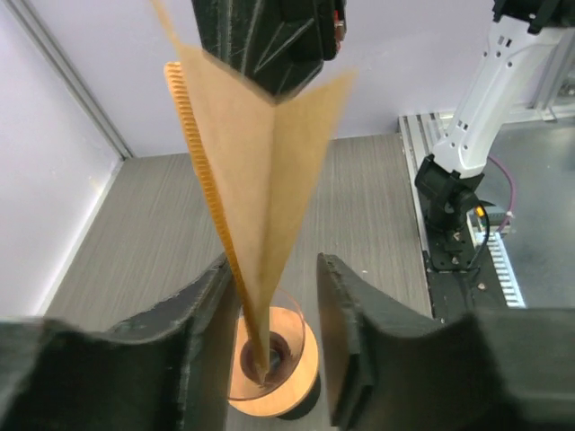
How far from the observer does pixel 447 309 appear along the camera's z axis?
1.741ft

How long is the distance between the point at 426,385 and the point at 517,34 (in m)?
0.47

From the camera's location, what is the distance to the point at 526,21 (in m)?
0.37

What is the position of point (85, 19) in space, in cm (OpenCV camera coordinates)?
(-40.5, -39.7, 69.8)

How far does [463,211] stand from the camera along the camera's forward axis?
1.744ft

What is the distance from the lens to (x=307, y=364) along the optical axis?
0.38 metres

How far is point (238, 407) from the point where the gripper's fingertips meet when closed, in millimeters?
290

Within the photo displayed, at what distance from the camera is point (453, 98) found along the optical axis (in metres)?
0.78

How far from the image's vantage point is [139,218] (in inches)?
30.95

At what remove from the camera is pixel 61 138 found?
77.1 cm

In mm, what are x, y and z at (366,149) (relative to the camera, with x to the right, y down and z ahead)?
(173, -151, 783)

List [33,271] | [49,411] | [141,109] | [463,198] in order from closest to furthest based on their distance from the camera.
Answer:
1. [49,411]
2. [463,198]
3. [33,271]
4. [141,109]

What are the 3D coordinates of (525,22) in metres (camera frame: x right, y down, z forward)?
(0.254, -0.208, 0.374)

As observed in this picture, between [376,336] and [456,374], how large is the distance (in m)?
0.02

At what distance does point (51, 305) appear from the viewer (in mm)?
682

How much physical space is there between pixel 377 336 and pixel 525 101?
0.91 m

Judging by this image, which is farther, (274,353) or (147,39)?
(147,39)

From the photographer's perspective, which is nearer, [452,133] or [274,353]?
[274,353]

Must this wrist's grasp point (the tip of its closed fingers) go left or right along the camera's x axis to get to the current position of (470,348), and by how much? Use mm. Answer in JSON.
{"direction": "right", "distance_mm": 23}

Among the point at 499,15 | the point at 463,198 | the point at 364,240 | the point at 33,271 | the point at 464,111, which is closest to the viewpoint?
the point at 499,15

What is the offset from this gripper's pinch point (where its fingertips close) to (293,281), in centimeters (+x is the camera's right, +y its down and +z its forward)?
(1.2, 9.3, 46.3)

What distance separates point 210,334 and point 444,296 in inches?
21.09

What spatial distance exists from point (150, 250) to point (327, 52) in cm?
63.5

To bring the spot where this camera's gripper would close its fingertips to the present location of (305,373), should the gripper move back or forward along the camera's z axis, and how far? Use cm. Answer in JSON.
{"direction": "forward", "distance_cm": 22.7}

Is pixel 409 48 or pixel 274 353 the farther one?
pixel 409 48

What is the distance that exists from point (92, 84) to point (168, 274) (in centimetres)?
49.4

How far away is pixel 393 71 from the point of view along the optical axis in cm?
73.6
